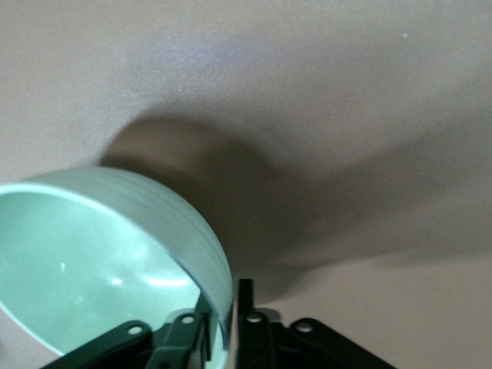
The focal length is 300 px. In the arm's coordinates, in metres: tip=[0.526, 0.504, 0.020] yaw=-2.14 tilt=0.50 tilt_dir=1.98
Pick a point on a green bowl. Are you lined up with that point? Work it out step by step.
Green bowl: pixel (104, 249)
Spot straight below the gripper: (237, 272)
Error right in the picture ≈ -0.080 m
Error up in the picture ≈ 0.010 m
Picture right, in the arm's axes = (cos(yaw), sin(yaw)) = (cos(-2.14), sin(-2.14)) = (-0.539, -0.842)
Picture up, in the arm's axes = (-sin(yaw), cos(yaw)) = (0.842, -0.539)
Move = error right * picture right + error up * picture up = -0.080 * (-0.539, -0.842) + 0.010 * (0.842, -0.539) = (0.052, 0.062) m
Goal = tip + move = (0.526, 0.504) + (0.052, 0.062) = (0.578, 0.566) m
Distance to move = sqrt(0.052^2 + 0.062^2) = 0.081 m
Lined up (within 0.02 m)? 0.081 >= 0.02, so no
